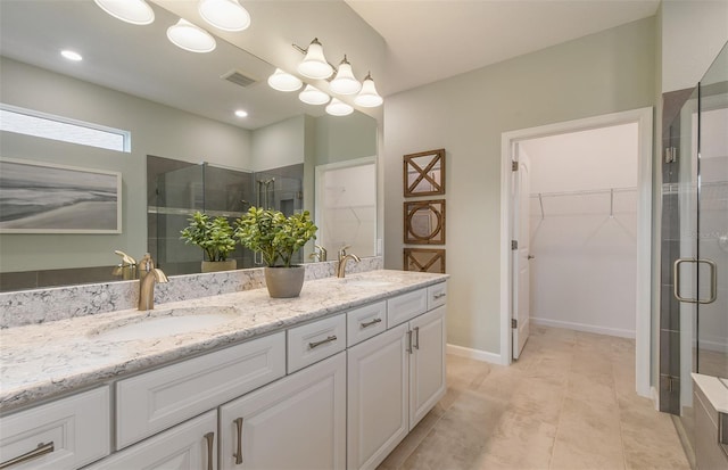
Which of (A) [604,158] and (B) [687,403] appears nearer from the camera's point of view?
(B) [687,403]

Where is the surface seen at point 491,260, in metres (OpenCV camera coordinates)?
(1.18, 0.23, 2.96)

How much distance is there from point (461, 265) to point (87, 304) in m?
2.78

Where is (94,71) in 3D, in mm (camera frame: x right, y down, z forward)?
(-994, -605, 1188)

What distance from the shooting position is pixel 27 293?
3.35 ft

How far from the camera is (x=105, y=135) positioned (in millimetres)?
1203

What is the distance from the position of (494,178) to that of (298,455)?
2628 millimetres

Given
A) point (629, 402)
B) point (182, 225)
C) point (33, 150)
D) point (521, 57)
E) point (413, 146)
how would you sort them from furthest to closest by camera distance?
point (413, 146)
point (521, 57)
point (629, 402)
point (182, 225)
point (33, 150)

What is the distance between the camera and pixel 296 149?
1962mm

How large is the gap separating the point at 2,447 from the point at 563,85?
3.47 m

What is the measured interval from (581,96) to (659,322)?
176cm

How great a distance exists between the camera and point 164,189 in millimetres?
1357

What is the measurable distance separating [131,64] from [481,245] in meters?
2.78

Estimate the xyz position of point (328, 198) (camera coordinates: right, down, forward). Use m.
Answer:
(-0.25, -0.25, 2.21)

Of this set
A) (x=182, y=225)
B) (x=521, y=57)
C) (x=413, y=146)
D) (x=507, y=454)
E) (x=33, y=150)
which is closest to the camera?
(x=33, y=150)

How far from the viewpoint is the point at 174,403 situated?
2.66ft

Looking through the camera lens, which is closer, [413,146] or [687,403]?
[687,403]

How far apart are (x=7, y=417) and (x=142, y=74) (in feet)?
4.12

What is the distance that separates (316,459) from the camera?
1.21 meters

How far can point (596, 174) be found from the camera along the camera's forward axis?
368 cm

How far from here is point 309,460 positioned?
46.4 inches

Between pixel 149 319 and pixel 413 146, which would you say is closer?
pixel 149 319

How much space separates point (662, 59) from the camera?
2.11m
